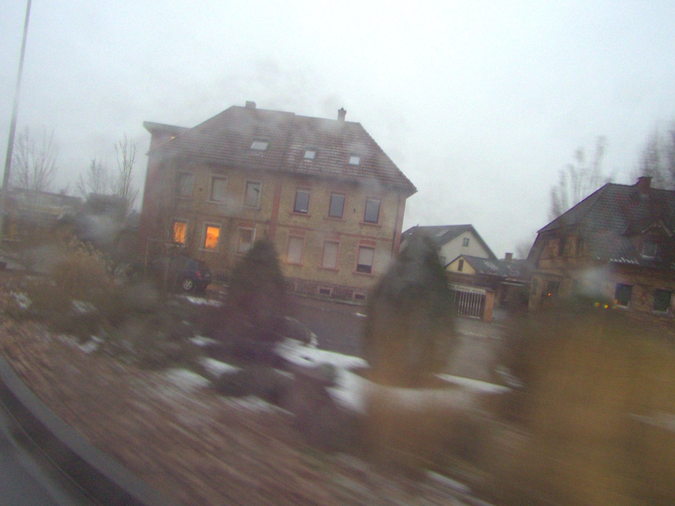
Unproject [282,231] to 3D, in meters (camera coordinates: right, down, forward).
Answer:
(-3.49, -1.29, 26.32)

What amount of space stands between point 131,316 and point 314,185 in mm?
19923

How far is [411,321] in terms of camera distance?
6484mm

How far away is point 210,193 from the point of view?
2680 centimetres

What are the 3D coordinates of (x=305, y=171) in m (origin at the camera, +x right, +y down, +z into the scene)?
(-2.02, -4.86, 26.08)

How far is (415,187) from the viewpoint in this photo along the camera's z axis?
25418mm

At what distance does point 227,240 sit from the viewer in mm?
26479

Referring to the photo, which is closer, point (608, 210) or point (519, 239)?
point (608, 210)

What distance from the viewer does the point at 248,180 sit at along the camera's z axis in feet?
87.2

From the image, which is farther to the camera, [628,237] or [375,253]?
[375,253]

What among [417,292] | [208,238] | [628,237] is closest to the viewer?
[417,292]

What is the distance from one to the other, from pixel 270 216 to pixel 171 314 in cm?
1882

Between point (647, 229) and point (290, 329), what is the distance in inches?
316

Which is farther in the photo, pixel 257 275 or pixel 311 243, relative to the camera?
pixel 311 243

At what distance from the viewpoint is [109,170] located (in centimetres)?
1387

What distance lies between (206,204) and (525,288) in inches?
816

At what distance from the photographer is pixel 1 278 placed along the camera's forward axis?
1061cm

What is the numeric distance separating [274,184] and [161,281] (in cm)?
1526

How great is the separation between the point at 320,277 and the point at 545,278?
16205 mm

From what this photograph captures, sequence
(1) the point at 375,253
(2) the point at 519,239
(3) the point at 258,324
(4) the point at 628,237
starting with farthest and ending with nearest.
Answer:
1. (1) the point at 375,253
2. (2) the point at 519,239
3. (4) the point at 628,237
4. (3) the point at 258,324

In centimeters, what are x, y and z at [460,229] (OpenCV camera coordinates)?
(1426, -266, 4836)

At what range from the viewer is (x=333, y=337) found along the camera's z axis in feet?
38.1

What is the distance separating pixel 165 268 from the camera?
11711mm
